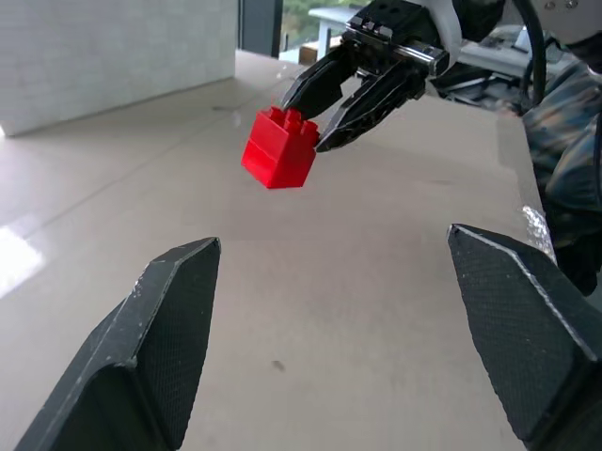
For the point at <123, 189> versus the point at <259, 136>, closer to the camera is the point at <259, 136>.
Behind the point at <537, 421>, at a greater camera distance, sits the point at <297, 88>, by 18.6 cm.
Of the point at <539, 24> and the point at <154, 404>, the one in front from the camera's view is the point at <154, 404>.
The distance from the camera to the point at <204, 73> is 54.7 cm.
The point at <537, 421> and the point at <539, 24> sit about 26.8 cm from each other.
